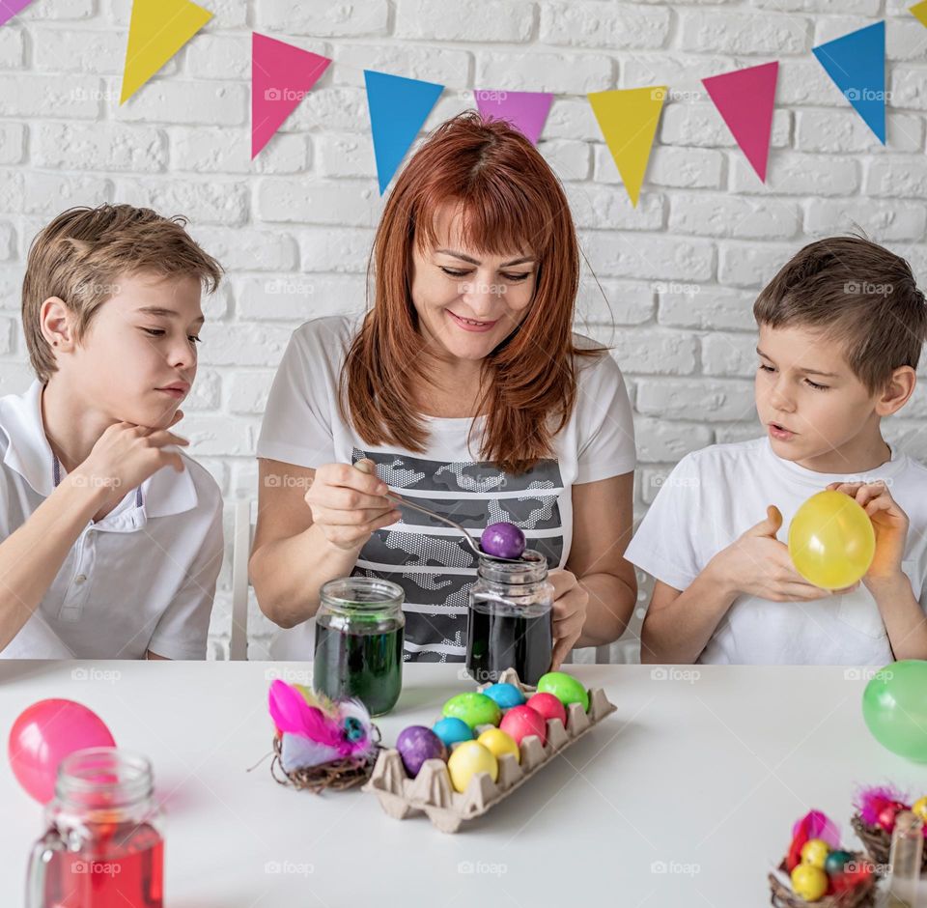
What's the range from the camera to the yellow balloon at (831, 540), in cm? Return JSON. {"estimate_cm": 175.0}
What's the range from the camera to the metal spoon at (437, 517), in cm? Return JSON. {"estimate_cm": 180.0}
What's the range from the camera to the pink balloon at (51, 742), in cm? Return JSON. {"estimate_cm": 140.7}
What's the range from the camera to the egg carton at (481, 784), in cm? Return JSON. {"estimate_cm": 138.1}
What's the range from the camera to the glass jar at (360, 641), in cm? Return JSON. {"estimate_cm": 157.1}
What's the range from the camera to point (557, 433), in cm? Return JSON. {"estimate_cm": 215.0}
